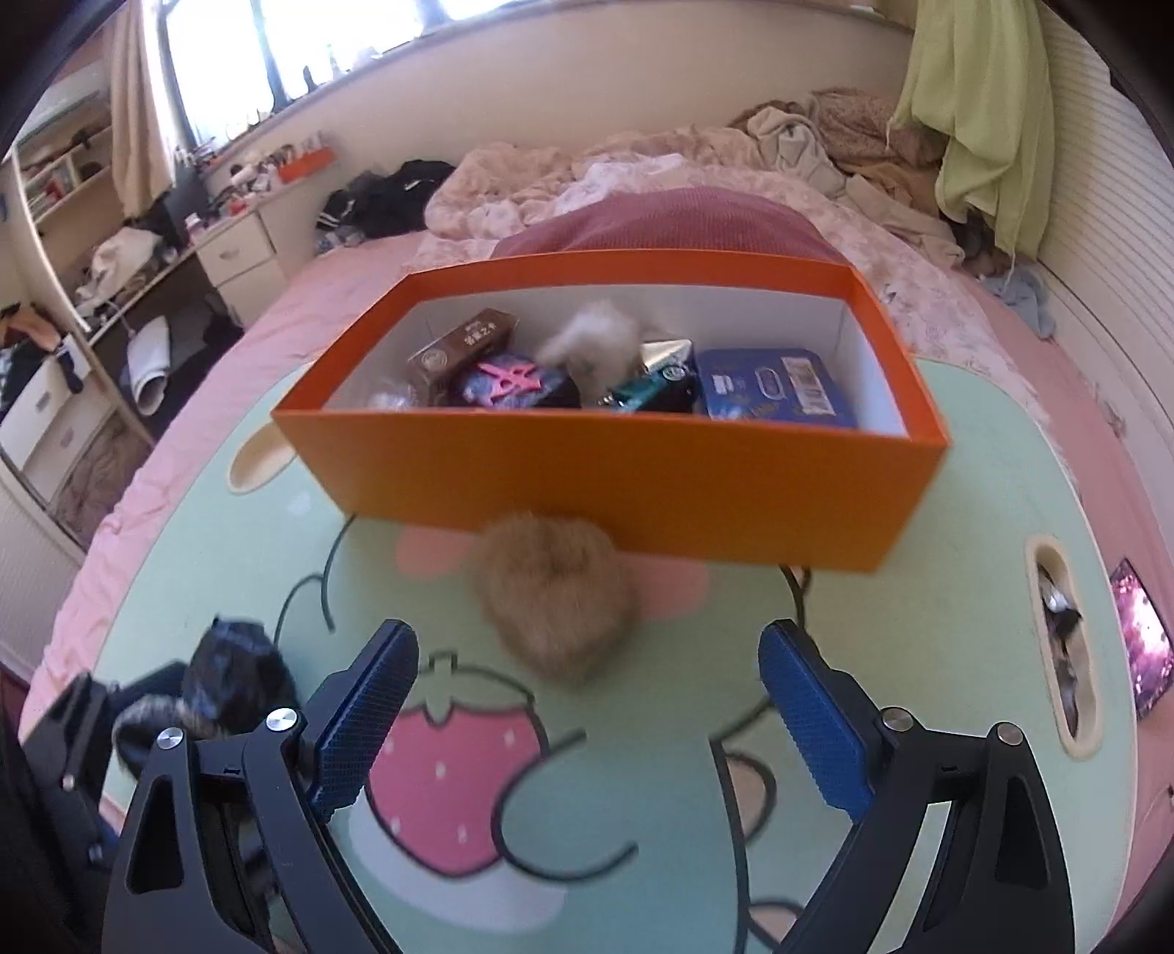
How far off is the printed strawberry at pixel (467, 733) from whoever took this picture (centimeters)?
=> It's roughly 13.5cm from the lens.
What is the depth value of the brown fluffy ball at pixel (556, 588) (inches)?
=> Depth: 5.3in.
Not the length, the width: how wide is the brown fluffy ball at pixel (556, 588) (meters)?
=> It measures about 0.045m.
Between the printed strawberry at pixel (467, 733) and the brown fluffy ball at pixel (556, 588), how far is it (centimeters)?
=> 6.2cm
